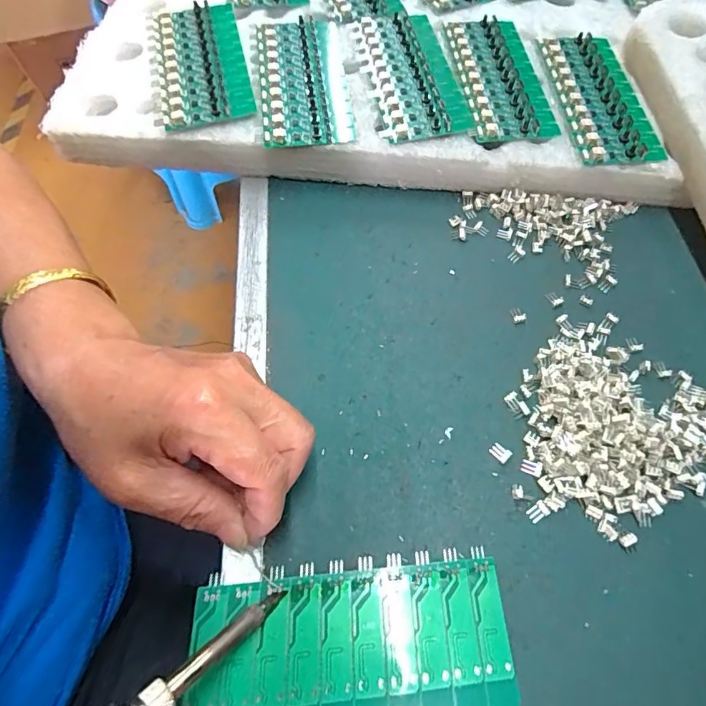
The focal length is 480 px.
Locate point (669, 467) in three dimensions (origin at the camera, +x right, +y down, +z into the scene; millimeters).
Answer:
(173, 62, 249)

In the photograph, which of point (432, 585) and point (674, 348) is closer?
point (432, 585)

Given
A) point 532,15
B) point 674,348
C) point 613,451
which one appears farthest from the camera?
point 532,15

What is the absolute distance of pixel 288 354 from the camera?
0.972 ft

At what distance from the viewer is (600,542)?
0.24m

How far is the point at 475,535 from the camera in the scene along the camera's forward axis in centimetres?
25.0

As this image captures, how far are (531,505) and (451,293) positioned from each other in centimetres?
13.5

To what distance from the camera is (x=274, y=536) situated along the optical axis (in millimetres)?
256

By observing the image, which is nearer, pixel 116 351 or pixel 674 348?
pixel 116 351

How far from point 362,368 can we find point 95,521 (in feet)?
0.65

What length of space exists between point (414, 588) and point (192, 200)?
1194 mm

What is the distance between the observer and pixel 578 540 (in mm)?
245

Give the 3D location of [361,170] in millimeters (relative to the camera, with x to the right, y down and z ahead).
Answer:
(7, -131, 330)

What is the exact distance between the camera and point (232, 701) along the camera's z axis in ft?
0.72

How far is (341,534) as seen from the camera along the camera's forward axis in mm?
254

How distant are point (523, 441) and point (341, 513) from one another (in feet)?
0.35

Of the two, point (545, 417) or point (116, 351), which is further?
point (545, 417)

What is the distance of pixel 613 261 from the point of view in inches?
12.07

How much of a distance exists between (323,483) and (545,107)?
0.990 feet

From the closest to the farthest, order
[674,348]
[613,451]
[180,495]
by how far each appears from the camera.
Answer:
[180,495]
[613,451]
[674,348]

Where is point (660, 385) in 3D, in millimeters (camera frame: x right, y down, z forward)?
(187, 19, 273)

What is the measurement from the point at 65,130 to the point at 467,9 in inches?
12.86

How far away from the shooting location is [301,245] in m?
0.33
